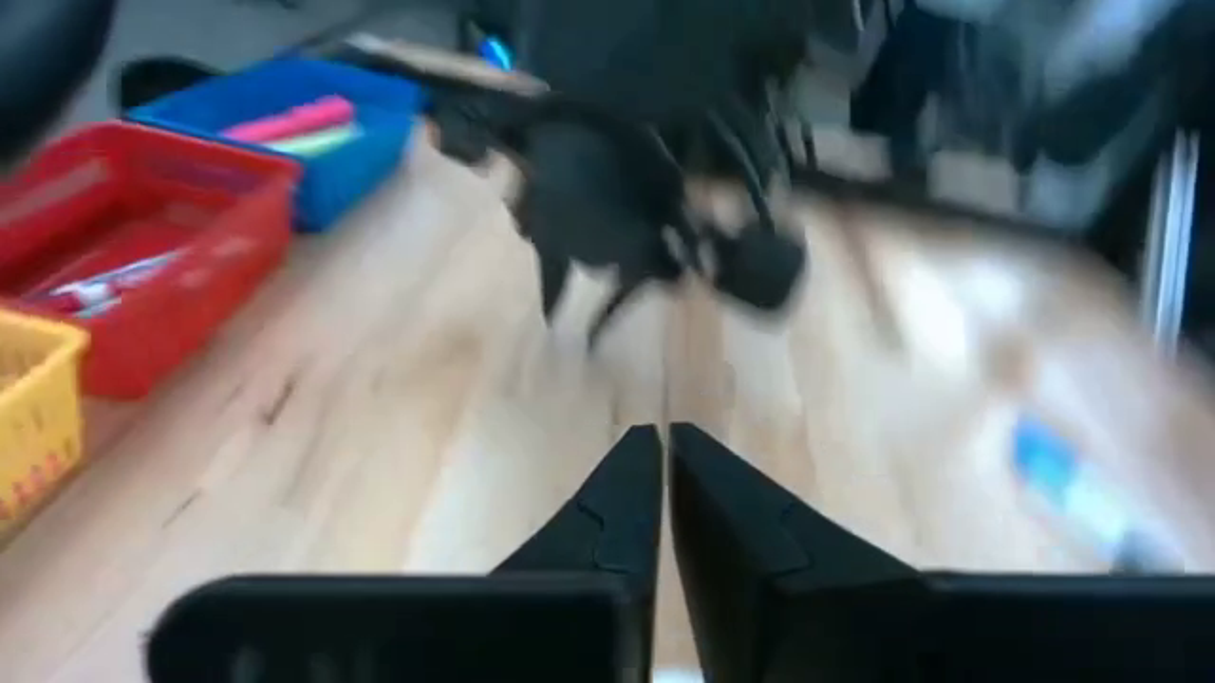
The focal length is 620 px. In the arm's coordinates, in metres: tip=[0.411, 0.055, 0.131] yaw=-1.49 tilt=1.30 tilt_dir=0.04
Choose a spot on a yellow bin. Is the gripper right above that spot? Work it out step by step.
Yellow bin: at (44, 344)
Where the gripper would land: below the image
Gap right in the image ≈ -0.201 m
Gap up in the image ≈ 0.097 m
Image right, in the arm's axes = (cos(yaw), sin(yaw)) = (cos(-1.49), sin(-1.49)) = (0.081, -0.997)
Image up, in the arm's axes = (-sin(yaw), cos(yaw)) = (0.997, 0.081)
Move = gap right * image right + gap up * image up = -0.201 * (0.081, -0.997) + 0.097 * (0.997, 0.081) = (0.080, 0.208) m
Goal = tip + move = (0.411, 0.055) + (0.080, 0.208) = (0.491, 0.263) m
Length of the move = sqrt(0.080^2 + 0.208^2) = 0.223 m
Lined up (within 0.02 m)? 0.223 >= 0.02, so no
